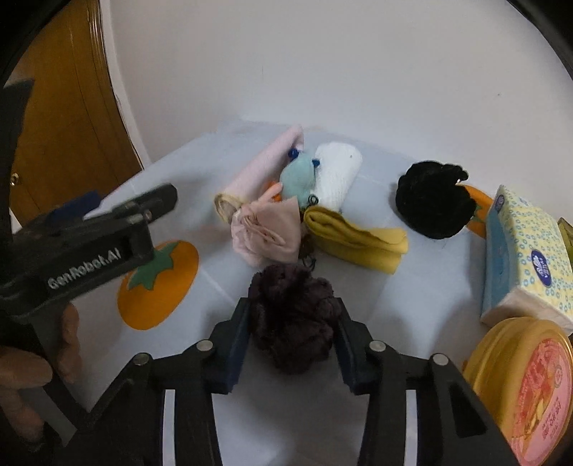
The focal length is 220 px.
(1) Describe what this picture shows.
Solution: A gripper with black jaws reaches over a pale table towards a dark, ruffled bundle, with several colourful soft items and a black ruffled item behind it.
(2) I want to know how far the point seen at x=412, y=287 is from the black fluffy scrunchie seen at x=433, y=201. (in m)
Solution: 0.064 m
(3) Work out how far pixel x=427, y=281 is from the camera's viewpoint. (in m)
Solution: 0.129 m
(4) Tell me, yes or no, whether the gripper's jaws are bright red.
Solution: No, the gripper's jaws are black.
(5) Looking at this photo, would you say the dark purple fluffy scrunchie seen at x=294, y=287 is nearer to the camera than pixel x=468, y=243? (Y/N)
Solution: Y
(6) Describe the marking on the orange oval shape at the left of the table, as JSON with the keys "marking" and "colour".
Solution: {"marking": "leaf-like shape", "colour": "green"}
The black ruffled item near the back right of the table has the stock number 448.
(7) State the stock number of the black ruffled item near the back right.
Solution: Stock number 448
